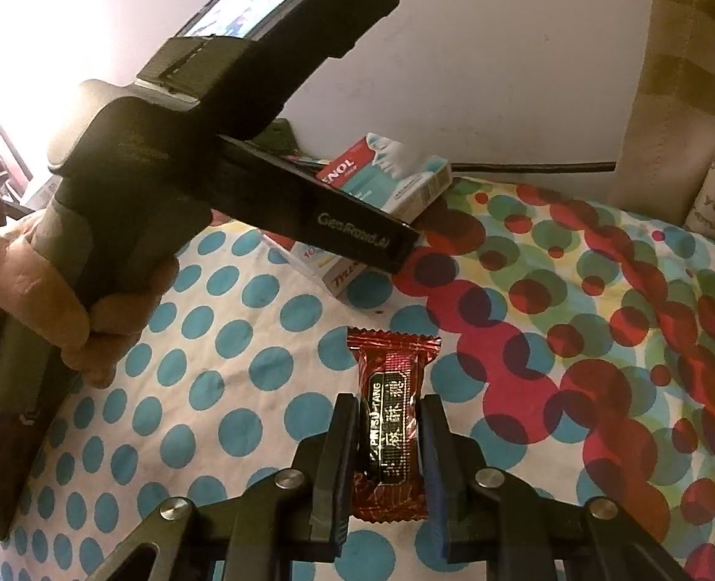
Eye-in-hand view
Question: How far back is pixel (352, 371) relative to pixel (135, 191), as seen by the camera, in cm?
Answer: approximately 9.4 cm

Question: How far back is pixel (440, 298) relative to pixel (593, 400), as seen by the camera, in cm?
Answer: approximately 5.4 cm

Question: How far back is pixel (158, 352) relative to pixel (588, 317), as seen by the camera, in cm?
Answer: approximately 5.4 cm

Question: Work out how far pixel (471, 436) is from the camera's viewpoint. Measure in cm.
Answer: approximately 14.0 cm

